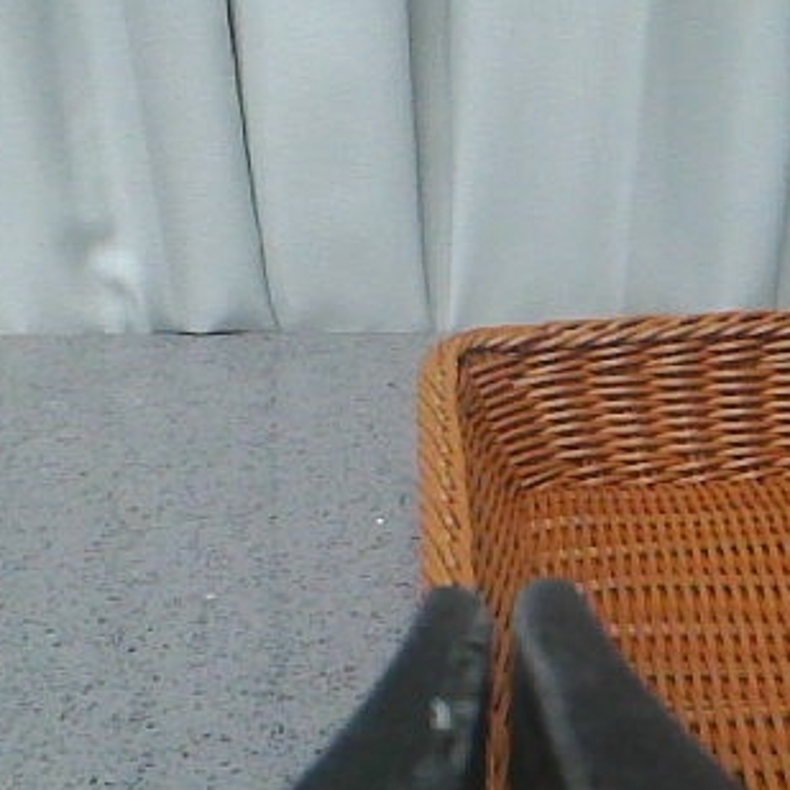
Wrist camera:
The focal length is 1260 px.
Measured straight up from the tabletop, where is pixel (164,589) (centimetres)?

0.0

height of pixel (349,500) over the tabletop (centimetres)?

0.0

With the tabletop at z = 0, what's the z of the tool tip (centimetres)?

16.5

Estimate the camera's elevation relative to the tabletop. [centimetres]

24.1

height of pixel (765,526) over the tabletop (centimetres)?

1.5

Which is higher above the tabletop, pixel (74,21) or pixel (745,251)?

pixel (74,21)

